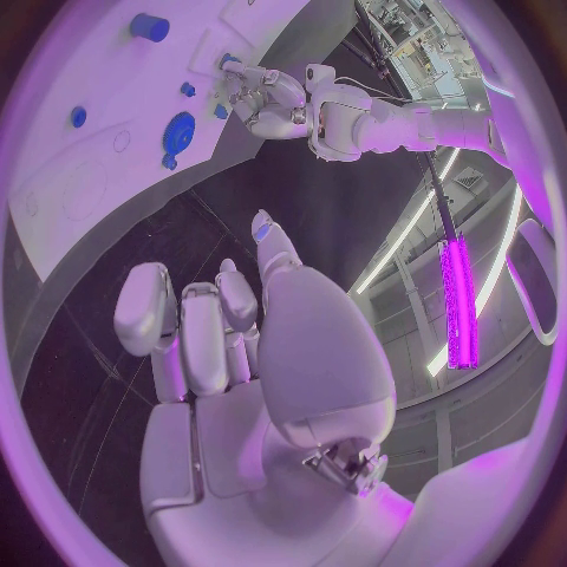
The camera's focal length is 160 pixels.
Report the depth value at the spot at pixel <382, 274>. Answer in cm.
263
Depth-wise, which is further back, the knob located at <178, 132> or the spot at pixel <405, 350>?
spot at pixel <405, 350>
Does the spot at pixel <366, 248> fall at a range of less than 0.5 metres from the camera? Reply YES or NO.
NO
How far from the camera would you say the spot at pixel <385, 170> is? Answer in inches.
37
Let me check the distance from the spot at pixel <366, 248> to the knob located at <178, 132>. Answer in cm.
136
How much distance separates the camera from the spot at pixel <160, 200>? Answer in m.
0.26
